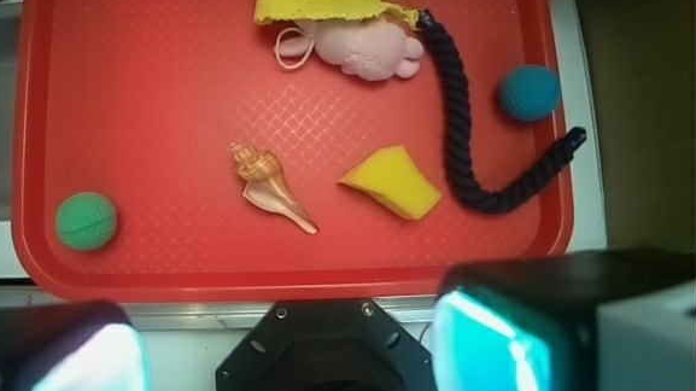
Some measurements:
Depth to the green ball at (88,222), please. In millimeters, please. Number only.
260

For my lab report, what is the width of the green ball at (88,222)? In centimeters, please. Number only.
3.8

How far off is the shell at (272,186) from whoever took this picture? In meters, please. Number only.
0.273

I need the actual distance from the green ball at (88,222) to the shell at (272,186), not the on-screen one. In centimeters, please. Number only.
12.4

